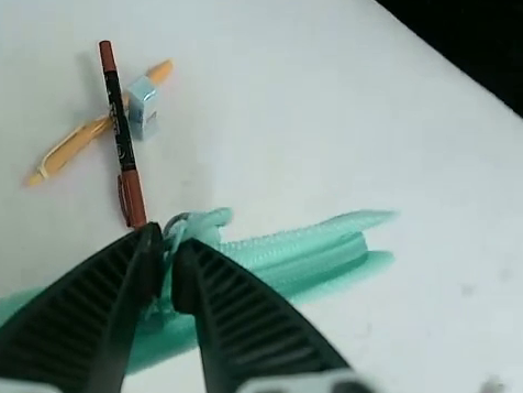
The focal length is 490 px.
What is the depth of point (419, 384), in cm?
32.2
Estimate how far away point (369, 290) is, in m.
0.33
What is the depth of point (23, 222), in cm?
31.7
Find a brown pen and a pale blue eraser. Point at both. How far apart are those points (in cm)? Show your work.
Brown pen: pixel (129, 179), depth: about 31.2 cm
Pale blue eraser: pixel (141, 91), depth: about 30.5 cm
Gap across the image: about 5.5 cm
Depth gap = 31.2 - 30.5 = 0.7 cm
Distance = sqrt(gap across the image^2 + depth gap^2) = sqrt(5.5^2 + 0.7^2) = 5.5 cm
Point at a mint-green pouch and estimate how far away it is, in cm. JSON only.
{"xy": [307, 262], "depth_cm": 17.1}
